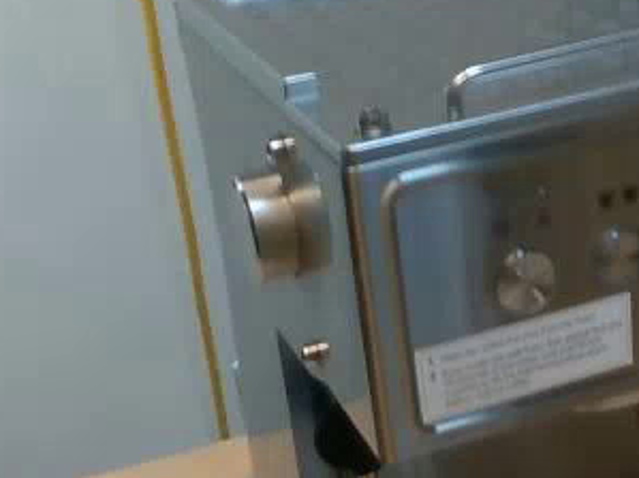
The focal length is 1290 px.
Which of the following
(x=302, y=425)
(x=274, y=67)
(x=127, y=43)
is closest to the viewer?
(x=274, y=67)

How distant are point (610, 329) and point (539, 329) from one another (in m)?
0.023

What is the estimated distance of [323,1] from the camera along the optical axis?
0.505 m

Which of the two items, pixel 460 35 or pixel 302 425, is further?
pixel 302 425

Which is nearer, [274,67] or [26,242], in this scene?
[274,67]

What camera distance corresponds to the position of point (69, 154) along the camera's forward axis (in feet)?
3.953

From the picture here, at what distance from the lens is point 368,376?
372 mm

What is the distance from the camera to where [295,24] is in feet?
1.560

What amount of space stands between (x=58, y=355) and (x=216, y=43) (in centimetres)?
79.6

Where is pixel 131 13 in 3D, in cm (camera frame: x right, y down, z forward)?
(-16.8, -20.0, 119.4)

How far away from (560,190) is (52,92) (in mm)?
894

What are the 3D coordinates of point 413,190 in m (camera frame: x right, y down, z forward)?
(0.025, -0.013, 0.348)

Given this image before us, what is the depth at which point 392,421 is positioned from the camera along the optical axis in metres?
0.373

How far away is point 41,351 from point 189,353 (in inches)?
5.43

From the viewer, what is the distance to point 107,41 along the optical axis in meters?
1.195

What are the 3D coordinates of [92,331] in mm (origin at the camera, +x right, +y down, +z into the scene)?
(-214, 88, 1231)

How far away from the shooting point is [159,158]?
1223mm

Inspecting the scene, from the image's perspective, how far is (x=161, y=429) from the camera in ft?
4.114

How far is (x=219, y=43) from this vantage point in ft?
1.573

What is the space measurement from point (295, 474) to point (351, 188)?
0.659ft

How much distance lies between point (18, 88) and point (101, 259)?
0.170 m

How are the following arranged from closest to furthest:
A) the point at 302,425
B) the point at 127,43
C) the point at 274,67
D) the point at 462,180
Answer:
the point at 462,180
the point at 274,67
the point at 302,425
the point at 127,43

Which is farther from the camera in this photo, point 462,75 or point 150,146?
point 150,146
